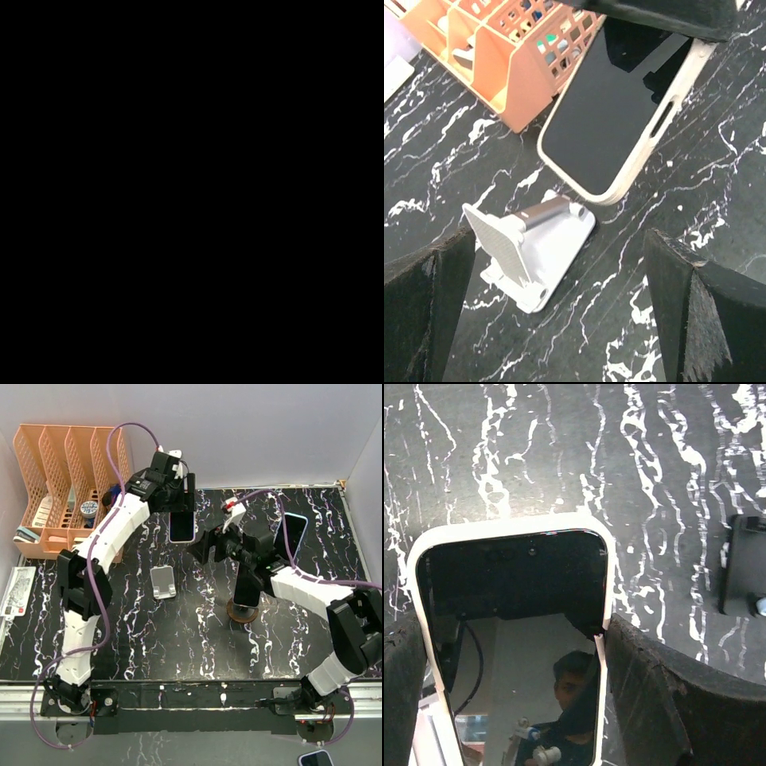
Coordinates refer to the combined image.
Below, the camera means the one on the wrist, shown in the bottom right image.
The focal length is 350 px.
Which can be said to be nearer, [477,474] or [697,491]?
[477,474]

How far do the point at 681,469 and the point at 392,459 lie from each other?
0.290 metres

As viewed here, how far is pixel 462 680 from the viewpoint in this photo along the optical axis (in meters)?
0.141

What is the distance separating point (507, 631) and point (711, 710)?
0.286 feet

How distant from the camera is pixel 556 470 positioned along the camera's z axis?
1.094 ft

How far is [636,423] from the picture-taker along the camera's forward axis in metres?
0.363

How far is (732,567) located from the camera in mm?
411

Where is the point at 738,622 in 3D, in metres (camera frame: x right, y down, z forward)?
(0.188, 0.056, 0.432)

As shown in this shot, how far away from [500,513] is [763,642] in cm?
35.2

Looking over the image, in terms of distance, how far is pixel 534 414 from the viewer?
1.054 ft

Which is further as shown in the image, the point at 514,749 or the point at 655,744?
the point at 514,749

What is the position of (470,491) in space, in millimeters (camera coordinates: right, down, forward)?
(-95, -76, 303)

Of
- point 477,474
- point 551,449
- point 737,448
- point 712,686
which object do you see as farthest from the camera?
point 737,448

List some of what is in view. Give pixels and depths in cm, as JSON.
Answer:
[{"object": "phone", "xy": [514, 624], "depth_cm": 13.6}]

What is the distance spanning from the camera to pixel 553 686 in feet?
0.503

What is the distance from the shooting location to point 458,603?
127mm

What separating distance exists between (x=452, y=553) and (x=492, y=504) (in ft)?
0.669

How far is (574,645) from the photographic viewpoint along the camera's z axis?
0.147 m
